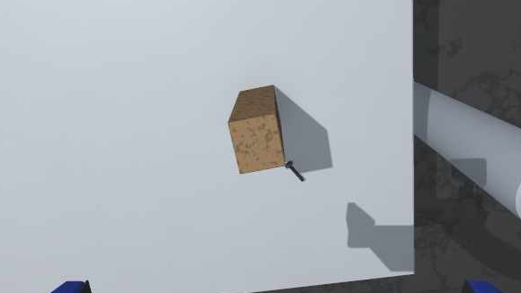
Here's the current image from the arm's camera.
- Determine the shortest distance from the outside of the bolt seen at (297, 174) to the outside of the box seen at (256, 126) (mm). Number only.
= 42
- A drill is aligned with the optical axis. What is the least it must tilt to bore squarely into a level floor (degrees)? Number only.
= 18
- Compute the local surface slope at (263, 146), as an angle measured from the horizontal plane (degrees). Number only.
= 0
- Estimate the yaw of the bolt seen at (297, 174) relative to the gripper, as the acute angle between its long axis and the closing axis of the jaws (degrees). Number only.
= 50
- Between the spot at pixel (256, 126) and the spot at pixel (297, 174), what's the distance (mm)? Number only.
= 153
